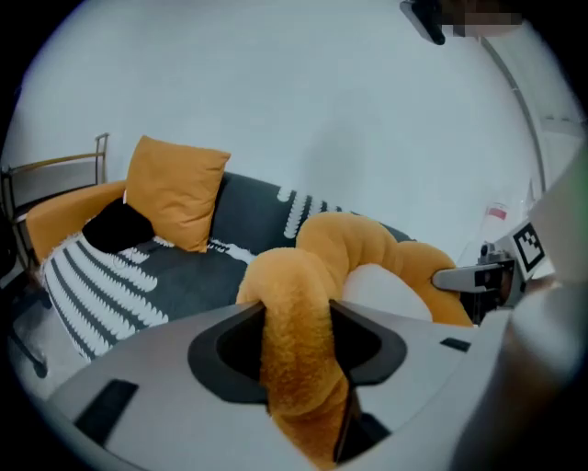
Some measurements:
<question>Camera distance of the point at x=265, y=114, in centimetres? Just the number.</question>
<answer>44.8</answer>
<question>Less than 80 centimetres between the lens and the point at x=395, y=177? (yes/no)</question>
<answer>Yes</answer>
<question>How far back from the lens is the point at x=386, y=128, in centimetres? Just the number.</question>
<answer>43.8</answer>
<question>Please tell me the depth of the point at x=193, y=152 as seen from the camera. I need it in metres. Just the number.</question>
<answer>0.354</answer>
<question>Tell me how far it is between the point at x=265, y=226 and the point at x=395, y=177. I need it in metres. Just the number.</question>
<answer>0.604</answer>
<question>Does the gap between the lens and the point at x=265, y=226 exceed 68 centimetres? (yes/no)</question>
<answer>No</answer>
